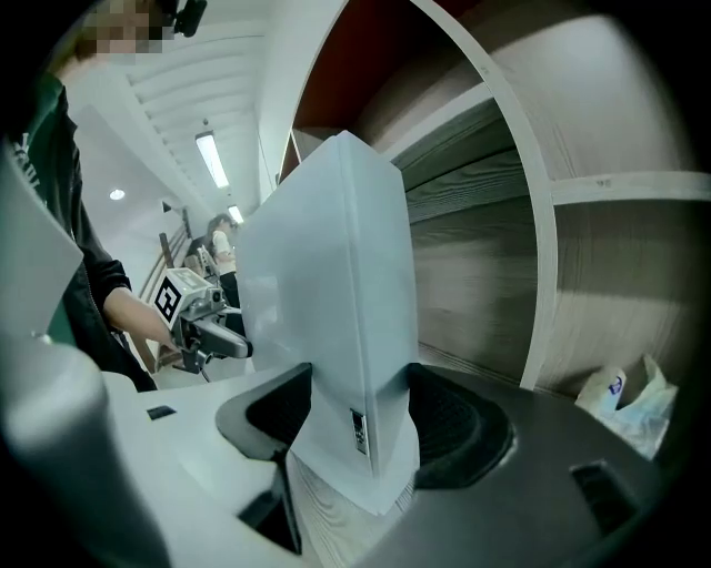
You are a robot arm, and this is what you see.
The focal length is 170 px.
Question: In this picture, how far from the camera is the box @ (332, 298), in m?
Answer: About 0.093 meters from the camera.

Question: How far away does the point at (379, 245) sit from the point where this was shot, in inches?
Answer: It's roughly 3.6 inches from the lens.

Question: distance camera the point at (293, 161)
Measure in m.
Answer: 0.390 meters or so.

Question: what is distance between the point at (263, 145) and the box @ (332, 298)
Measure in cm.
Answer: The distance is about 187.5 centimeters.

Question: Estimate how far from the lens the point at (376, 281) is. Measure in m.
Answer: I'd estimate 0.090 meters.

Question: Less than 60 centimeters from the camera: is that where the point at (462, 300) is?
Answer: yep

